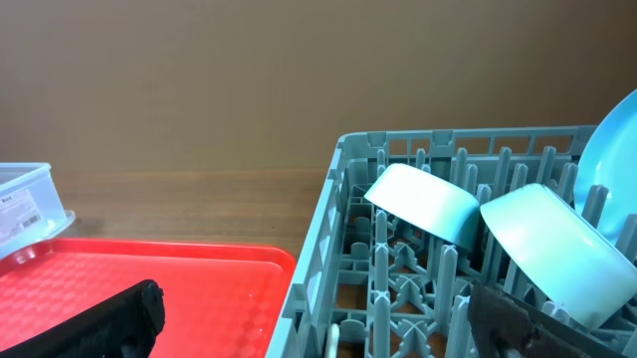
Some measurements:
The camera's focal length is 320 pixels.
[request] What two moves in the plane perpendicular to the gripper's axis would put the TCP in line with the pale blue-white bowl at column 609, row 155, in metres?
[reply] right 0.326 metres, down 0.053 metres
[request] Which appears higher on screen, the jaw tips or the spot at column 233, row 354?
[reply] the jaw tips
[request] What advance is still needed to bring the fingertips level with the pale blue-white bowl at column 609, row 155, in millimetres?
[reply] 265 millimetres
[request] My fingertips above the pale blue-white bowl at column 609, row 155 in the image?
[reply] no
